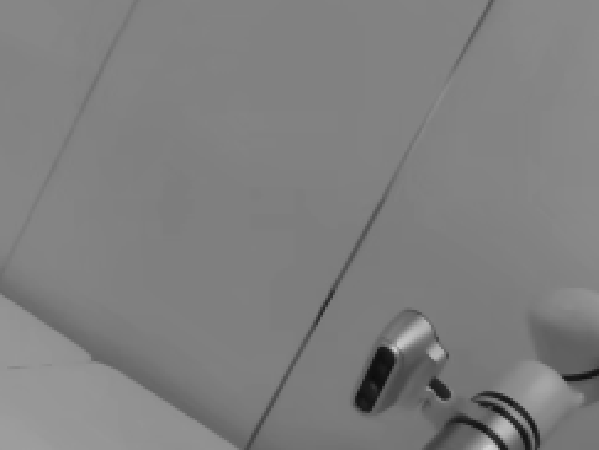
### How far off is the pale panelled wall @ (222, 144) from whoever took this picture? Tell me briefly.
The pale panelled wall @ (222, 144) lies at roughly 94.8 cm from the camera.

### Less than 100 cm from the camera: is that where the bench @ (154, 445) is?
Yes

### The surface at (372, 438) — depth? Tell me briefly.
The range from the camera to the surface at (372, 438) is 88.9 cm.

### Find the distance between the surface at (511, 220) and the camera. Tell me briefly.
Looking through the camera, the surface at (511, 220) is about 86.7 cm away.

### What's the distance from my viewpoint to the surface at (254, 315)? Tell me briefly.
The range from the camera to the surface at (254, 315) is 92.6 cm.

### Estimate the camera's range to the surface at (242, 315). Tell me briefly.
In camera coordinates, the surface at (242, 315) has a depth of 92.9 cm.

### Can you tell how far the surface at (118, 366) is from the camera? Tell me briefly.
The estimated depth of the surface at (118, 366) from the camera is 95.7 cm.

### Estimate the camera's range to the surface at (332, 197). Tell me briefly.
From where the picture was taken, the surface at (332, 197) is about 91.3 cm away.

